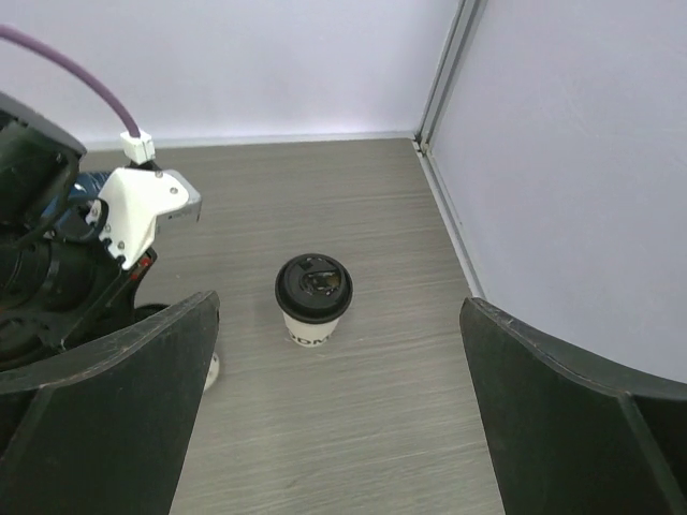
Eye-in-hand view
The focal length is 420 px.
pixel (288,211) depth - 68 cm
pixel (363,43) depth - 68 cm
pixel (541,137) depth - 52 cm
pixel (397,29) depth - 67 cm
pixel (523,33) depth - 54 cm
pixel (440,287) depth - 63 cm
